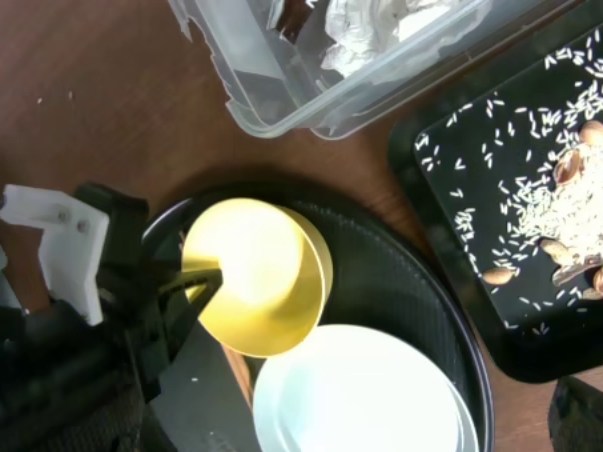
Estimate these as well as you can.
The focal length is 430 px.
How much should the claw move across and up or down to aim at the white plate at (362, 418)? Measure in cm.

1.5 centimeters to the right, 20.9 centimeters down

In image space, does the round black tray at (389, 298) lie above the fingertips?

yes

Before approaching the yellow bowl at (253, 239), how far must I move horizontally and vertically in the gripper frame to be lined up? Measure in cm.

7.3 centimeters to the left, 7.3 centimeters down

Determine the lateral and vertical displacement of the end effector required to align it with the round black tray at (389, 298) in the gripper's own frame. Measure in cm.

3.4 centimeters to the right, 10.6 centimeters down

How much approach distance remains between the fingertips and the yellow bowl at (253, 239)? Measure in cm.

24.4 centimeters

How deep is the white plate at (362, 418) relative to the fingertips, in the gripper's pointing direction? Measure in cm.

18.9 centimeters

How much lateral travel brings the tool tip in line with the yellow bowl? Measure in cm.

7.3 centimeters to the left

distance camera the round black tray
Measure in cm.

32.9 centimeters

